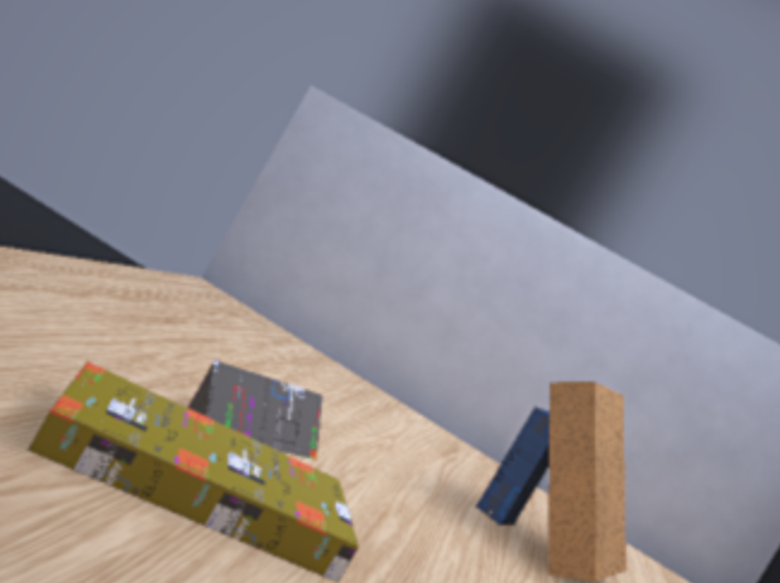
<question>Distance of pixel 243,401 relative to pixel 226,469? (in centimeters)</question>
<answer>About 14.7 cm.</answer>
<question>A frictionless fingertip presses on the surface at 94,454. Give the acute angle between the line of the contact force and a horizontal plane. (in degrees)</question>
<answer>About 0°.</answer>
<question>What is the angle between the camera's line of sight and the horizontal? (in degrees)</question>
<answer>About 3°.</answer>
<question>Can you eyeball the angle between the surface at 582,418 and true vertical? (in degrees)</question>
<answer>About 1°.</answer>
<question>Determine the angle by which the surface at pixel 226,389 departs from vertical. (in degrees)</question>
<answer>About 37°.</answer>
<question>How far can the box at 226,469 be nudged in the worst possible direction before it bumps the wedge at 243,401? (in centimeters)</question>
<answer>About 4.2 cm.</answer>
